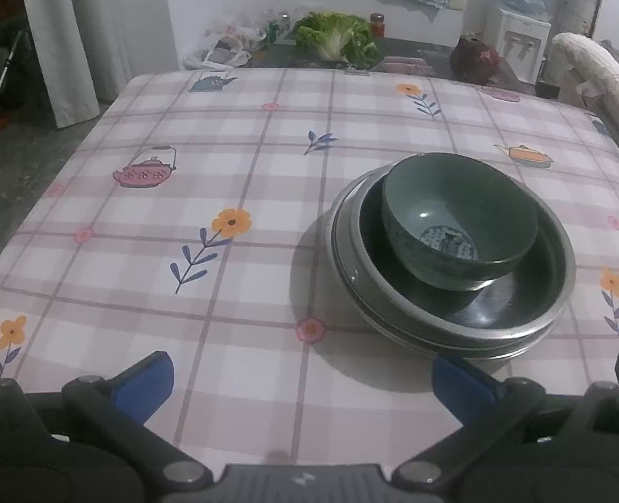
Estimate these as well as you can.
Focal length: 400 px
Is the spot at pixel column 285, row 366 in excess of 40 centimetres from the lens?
nope
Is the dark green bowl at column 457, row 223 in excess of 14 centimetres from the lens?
yep
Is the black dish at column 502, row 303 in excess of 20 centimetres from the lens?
yep
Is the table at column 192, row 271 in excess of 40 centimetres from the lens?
nope
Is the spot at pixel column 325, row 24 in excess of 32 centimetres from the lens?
yep
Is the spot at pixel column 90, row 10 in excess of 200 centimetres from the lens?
nope
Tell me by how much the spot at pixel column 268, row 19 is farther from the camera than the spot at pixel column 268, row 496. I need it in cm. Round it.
approximately 187 centimetres
